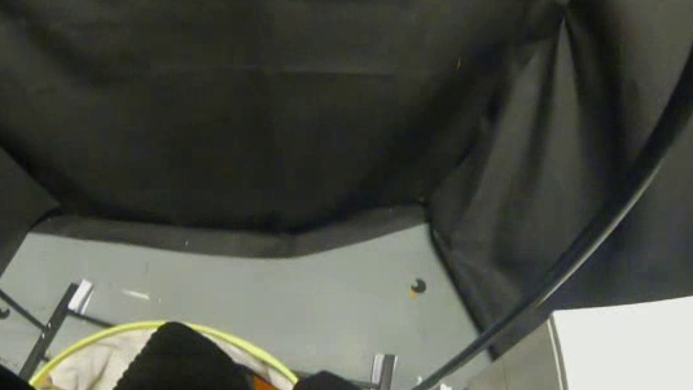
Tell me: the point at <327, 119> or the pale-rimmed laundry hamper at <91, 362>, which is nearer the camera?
The pale-rimmed laundry hamper at <91, 362>.
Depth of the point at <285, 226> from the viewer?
1.154 m.
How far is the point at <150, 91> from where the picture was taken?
0.798 m.
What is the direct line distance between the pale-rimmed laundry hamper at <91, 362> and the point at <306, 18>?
0.771 m.
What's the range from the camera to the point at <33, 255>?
0.893 m.
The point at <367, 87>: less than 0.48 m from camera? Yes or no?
No.
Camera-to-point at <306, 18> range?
0.753 m.
